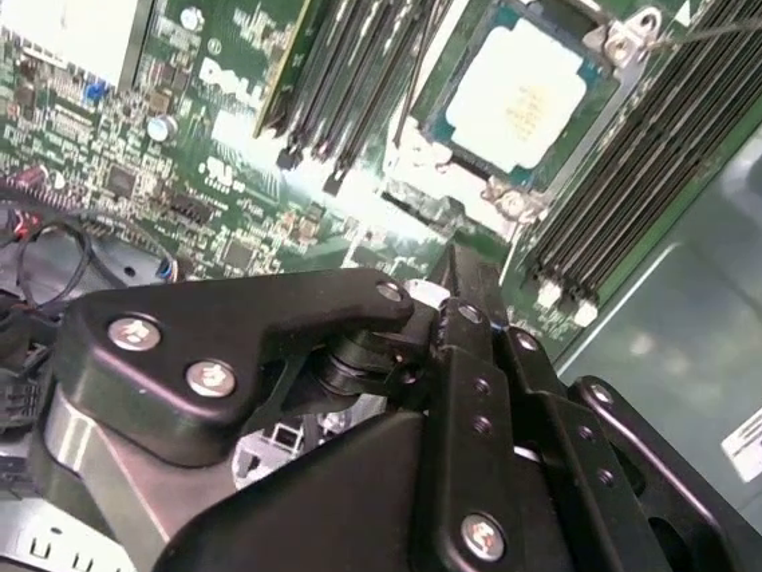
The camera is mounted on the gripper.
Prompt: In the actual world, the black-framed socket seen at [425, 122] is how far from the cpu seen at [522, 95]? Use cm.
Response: 4.0

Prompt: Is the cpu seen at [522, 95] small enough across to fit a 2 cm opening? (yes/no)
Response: no

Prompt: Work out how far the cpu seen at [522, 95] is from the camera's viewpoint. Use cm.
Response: 20.2

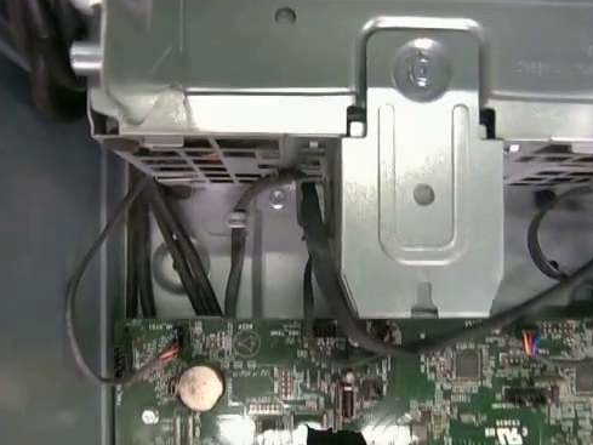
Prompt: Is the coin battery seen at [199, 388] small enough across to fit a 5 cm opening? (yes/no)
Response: yes

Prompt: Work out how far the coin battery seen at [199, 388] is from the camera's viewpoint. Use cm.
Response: 21.6

